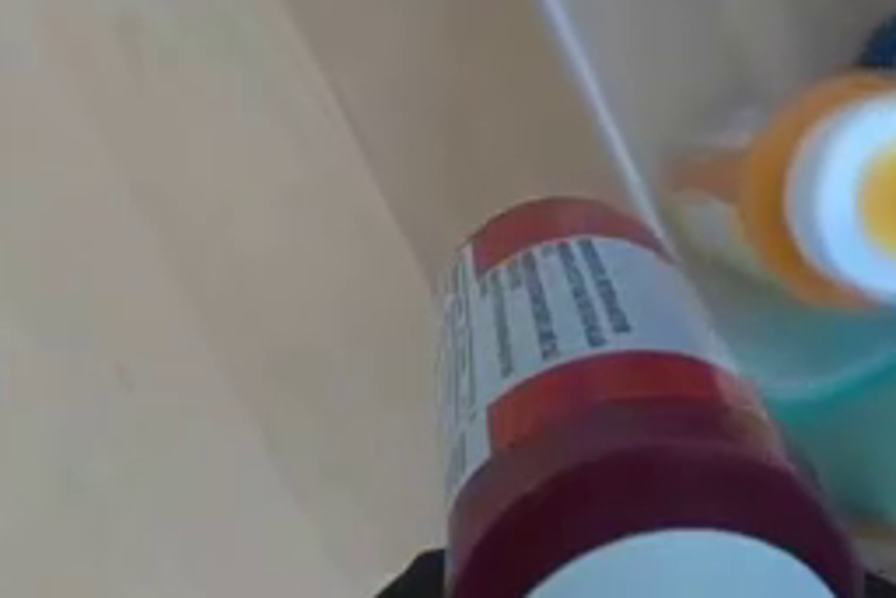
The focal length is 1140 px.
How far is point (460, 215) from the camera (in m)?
0.242
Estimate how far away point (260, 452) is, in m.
0.250
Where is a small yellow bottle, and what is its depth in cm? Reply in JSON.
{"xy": [848, 194], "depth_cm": 15.1}
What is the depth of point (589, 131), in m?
0.239
